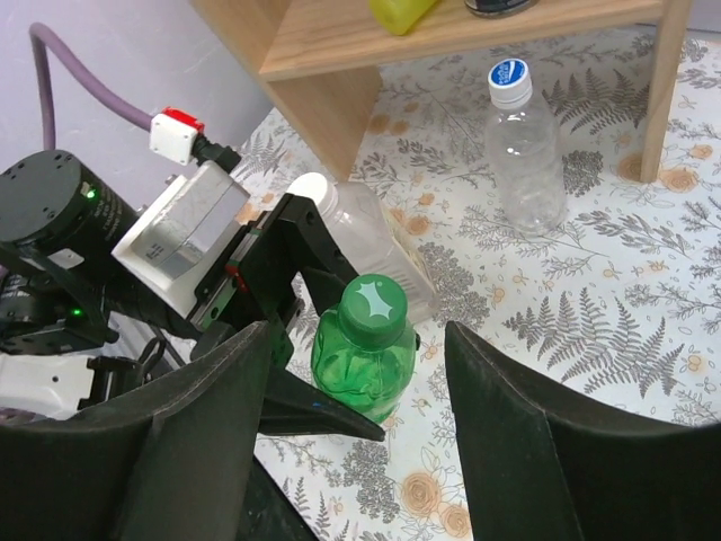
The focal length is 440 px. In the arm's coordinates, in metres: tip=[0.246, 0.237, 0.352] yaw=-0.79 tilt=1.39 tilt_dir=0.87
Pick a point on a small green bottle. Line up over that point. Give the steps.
Small green bottle: at (364, 346)
Spot straight below the gripper: (515, 450)
Offset right in the image ≈ -0.022 m
Offset up in the image ≈ 0.015 m
Image right, in the arm's axes = (cos(yaw), sin(yaw)) = (cos(-0.79), sin(-0.79)) = (0.704, -0.710)
Image up, in the arm's axes = (-sin(yaw), cos(yaw)) = (0.710, 0.704)
Move = offset right · image right + offset up · image up = -0.022 · (0.704, -0.710) + 0.015 · (0.710, 0.704) = (-0.005, 0.026) m
Goal = tip + move = (0.246, 0.237) + (-0.005, 0.026) = (0.241, 0.263) m
Length of the move = √((-0.005)² + 0.026²) = 0.026 m
Already lined up (within 0.02 m)? 0.026 ≥ 0.02, so no
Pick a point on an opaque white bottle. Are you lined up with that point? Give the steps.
Opaque white bottle: at (372, 239)
Spot straight below the gripper: (515, 450)
Offset right in the image ≈ -0.067 m
Offset up in the image ≈ 0.150 m
Image right, in the arm's axes = (cos(yaw), sin(yaw)) = (cos(-0.79), sin(-0.79)) = (0.704, -0.710)
Image up, in the arm's axes = (-sin(yaw), cos(yaw)) = (0.710, 0.704)
Move = offset right · image right + offset up · image up = -0.067 · (0.704, -0.710) + 0.150 · (0.710, 0.704) = (0.059, 0.153) m
Goal = tip + move = (0.246, 0.237) + (0.059, 0.153) = (0.305, 0.390) m
Length of the move = √(0.059² + 0.153²) = 0.164 m
Lined up (within 0.02 m)? 0.164 ≥ 0.02, so no
